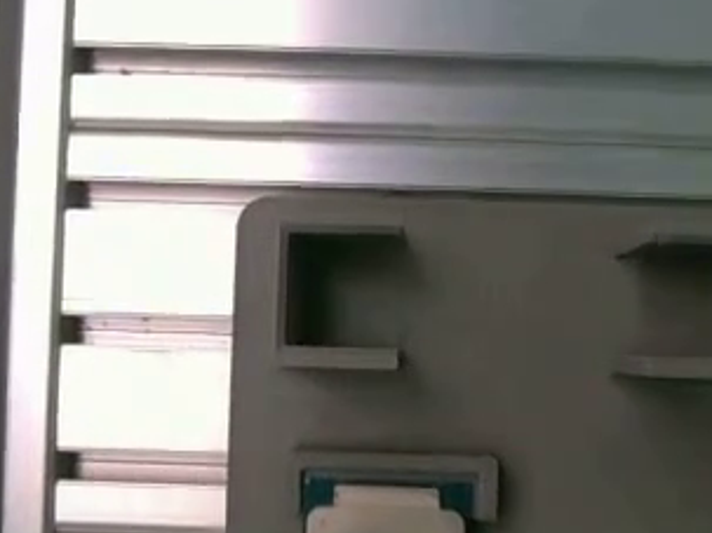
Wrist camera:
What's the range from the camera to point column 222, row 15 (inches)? 11.2
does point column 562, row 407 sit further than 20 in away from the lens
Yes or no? no
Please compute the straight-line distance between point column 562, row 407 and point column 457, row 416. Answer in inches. 1.2
